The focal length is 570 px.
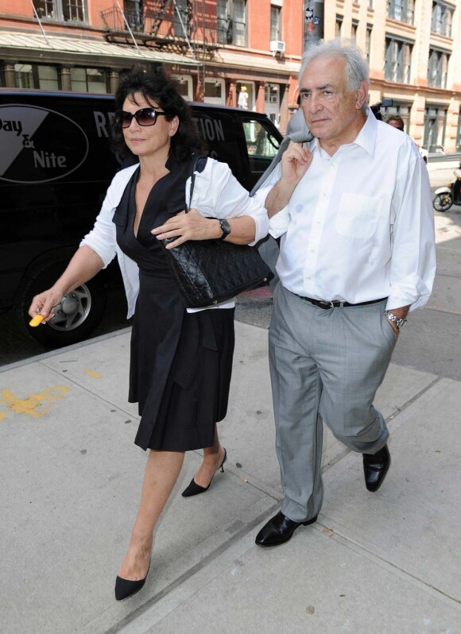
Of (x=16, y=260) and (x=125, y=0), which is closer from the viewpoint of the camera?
(x=16, y=260)

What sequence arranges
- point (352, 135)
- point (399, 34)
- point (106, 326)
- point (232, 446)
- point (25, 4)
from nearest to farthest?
point (352, 135)
point (232, 446)
point (106, 326)
point (25, 4)
point (399, 34)

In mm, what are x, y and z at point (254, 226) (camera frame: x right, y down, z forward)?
(95, -352, 2217)

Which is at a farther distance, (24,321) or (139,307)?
(24,321)

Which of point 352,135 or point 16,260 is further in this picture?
point 16,260

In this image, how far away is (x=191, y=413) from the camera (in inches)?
88.5

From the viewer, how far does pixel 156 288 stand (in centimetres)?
223

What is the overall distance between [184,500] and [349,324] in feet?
4.13

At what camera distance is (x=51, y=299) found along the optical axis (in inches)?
88.9

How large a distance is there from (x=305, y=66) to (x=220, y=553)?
78.3 inches

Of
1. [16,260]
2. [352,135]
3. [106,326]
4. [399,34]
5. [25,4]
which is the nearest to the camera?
[352,135]

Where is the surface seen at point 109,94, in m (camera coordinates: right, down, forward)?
(-1.10, -2.02, 5.16)

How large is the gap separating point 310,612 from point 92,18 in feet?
81.0

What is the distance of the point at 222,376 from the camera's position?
2.32 metres

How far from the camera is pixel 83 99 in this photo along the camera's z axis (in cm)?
493

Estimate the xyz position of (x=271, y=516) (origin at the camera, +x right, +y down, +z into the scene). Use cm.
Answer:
(19, 93, 265)

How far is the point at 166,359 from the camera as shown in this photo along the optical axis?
2.19 m

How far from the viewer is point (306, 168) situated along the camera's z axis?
2242mm

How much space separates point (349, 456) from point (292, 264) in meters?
1.36

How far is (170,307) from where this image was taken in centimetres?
220

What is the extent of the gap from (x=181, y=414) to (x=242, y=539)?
0.69 meters

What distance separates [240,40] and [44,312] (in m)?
28.9

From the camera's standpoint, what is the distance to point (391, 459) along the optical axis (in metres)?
3.05
